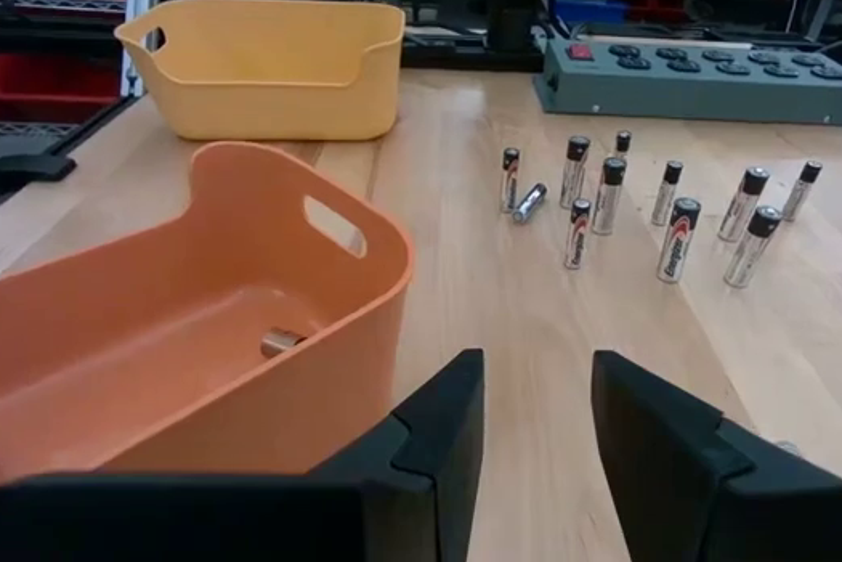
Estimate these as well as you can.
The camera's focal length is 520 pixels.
Query: If this image were projected onto a see-through screen, is the small battery at (754, 179) on the right or left for viewers on the projector's side?
a: right
b: left
Result: a
Query: Looking at a see-through print of this image from behind, is the copper-and-black battery at (579, 143) to the left or right of the small battery at (754, 179)?
a: left
b: right
Result: b
Query: If this photo were rotated 360 degrees, which side would the copper-and-black battery at (579, 143) be on, right or left?
a: right
b: left
Result: a
